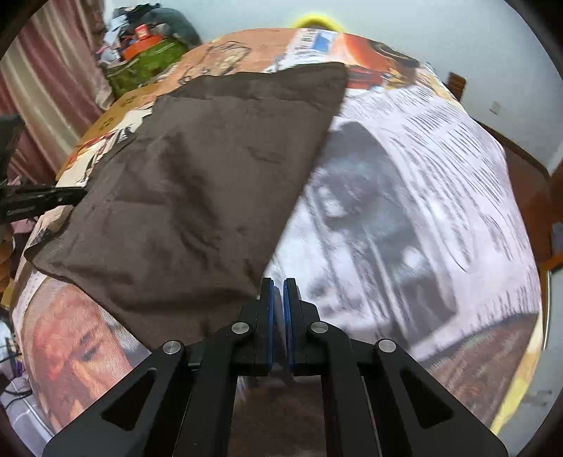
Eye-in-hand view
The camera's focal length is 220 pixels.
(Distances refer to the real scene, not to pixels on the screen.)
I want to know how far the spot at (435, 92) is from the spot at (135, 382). Around 565 mm, point to point.
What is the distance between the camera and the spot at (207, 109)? Approximately 202 mm.
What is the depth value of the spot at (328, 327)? Depth: 75 mm.
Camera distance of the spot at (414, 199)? Close to 122 mm.
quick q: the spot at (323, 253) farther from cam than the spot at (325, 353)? yep
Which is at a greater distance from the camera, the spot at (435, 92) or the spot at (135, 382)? The spot at (435, 92) is further.
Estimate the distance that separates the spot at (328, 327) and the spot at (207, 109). Best guess: 233 mm.
